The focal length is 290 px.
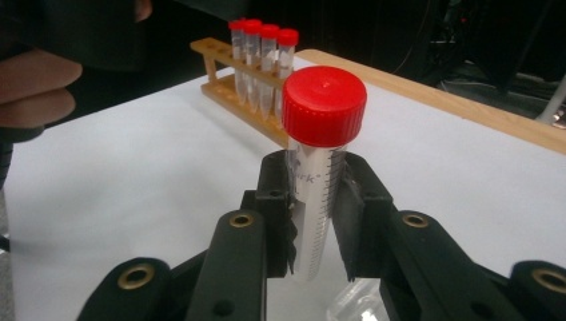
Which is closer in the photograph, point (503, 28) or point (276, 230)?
point (276, 230)

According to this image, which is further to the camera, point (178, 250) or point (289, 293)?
point (178, 250)

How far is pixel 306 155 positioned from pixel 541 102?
2046 millimetres

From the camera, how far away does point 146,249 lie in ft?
0.848

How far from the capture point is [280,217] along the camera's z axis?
0.074 metres

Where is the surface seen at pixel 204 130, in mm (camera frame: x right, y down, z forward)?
(-108, -41, 404)

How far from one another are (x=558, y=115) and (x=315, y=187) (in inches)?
74.69

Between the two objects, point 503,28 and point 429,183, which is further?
point 503,28

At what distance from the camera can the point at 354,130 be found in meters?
0.062

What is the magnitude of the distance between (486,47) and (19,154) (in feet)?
6.728

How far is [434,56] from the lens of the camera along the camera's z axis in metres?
1.583

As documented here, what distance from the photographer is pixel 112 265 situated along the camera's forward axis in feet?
0.814

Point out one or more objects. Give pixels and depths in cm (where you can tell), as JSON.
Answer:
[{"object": "wooden rack", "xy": [230, 86]}, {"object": "red cap", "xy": [325, 104], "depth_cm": 5.5}, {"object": "clear tube", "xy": [314, 201]}]

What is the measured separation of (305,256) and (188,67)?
3.321 ft

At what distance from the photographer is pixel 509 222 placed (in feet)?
0.842

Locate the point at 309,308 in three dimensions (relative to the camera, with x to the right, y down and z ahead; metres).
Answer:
(0.019, 0.108, 0.211)

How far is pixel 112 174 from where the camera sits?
1.119 ft

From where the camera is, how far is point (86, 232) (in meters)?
0.277
